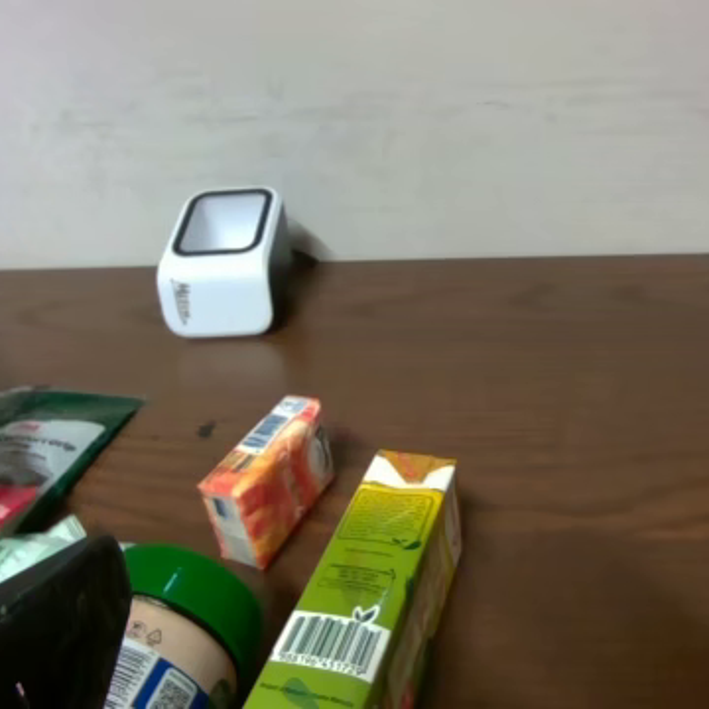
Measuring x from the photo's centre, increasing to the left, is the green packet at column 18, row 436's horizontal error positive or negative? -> Positive
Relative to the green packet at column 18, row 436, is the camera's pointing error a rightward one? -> Yes
